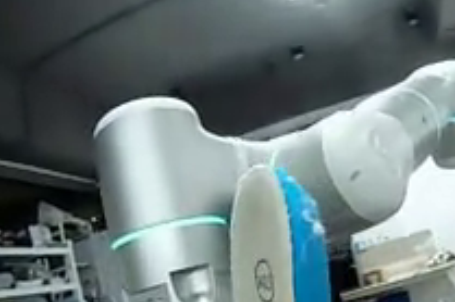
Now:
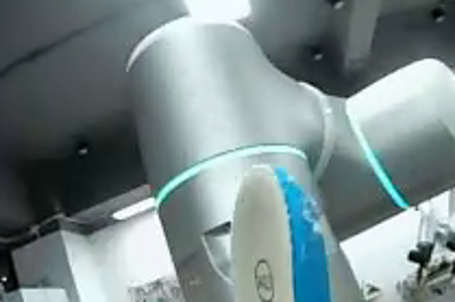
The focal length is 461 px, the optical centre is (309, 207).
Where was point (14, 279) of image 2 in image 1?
[101, 221]
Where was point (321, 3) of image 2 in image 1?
out of view
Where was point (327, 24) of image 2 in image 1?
out of view
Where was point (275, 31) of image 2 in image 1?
out of view
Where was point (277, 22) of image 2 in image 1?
out of view
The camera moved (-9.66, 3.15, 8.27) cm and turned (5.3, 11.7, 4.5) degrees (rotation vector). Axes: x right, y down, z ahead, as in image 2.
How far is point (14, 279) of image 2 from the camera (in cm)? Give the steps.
Same point in image 1: (101, 221)
Lens distortion: too large to triangulate
Depth ≈ 447.8 cm
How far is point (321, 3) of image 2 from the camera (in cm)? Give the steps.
Same point in image 1: out of view, so can't triangulate
Depth ≈ 387.3 cm
